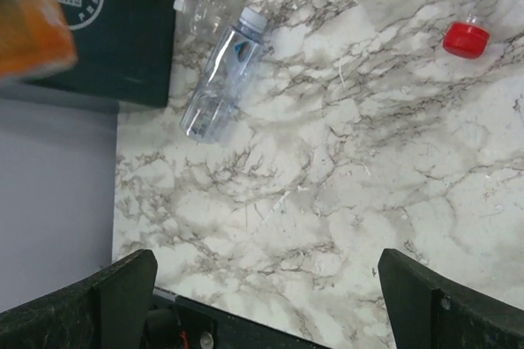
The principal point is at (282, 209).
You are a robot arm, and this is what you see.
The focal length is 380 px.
Find the orange-bottomed bottle in the camera frame (x forward, y right, z down) and report its coordinates in millimeters. -> [203, -143, -88]
